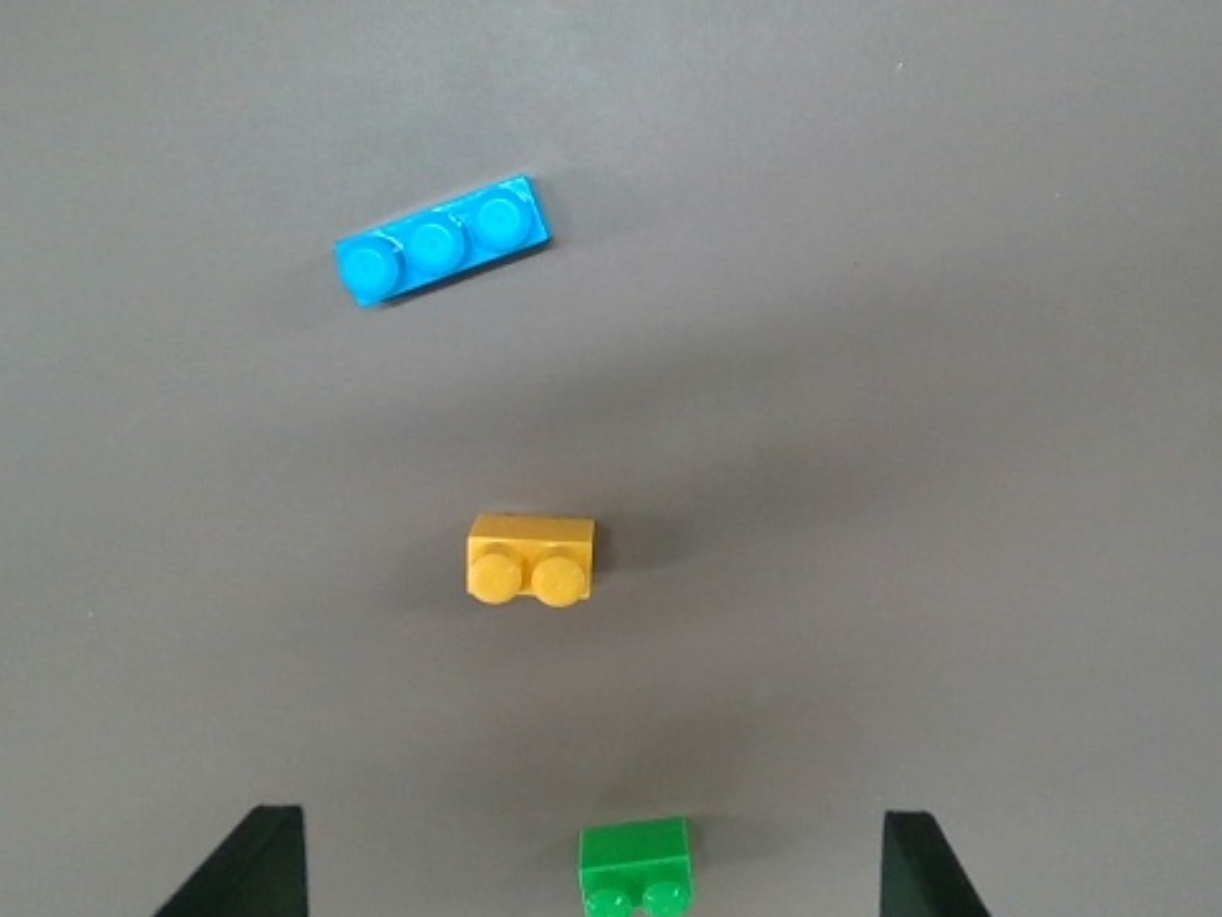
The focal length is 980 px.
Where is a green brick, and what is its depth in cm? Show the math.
Position in the image: (633, 865)
Edge pixels: (579, 880), (692, 867)
Apparent size = √((692 − 579)² + (880 − 867)²) = 114 px
Actual size ≈ 6.3 cm
Distance from the camera = focal length × actual size / apparent size = 980 × 6.3 / 114 = 54.2 cm
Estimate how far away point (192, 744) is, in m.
0.551
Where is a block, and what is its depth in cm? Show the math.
Position in the image: (442, 243)
Edge pixels: (341, 280), (540, 207)
Apparent size = √((540 − 341)² + (280 − 207)²) = 212 px
Actual size ≈ 9.5 cm
Distance from the camera = focal length × actual size / apparent size = 980 × 9.5 / 212 = 43.9 cm
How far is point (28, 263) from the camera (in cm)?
47.6
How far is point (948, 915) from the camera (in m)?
0.123
